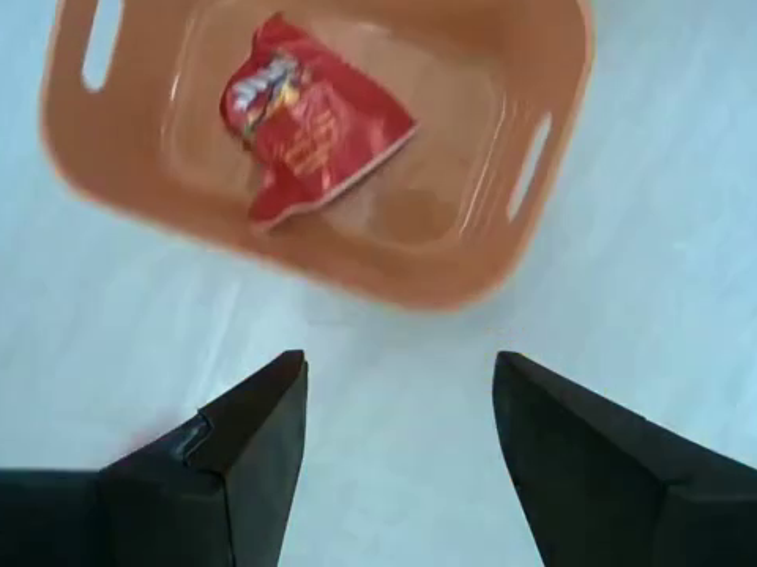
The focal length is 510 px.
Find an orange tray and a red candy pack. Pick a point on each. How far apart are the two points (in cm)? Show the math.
Orange tray: at (481, 62), depth ≈ 18.7 cm
Red candy pack: at (320, 123), depth ≈ 18.2 cm
Offset in the image plane ≈ 6.4 cm
Depth offset = 18.7 − 18.2 = 0.5 cm
Total distance = √(offset in the image plane² + depth offset²) = √(6.4² + 0.5²) = 6.4 cm
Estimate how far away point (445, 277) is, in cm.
17.2
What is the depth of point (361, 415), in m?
0.219
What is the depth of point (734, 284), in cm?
19.2
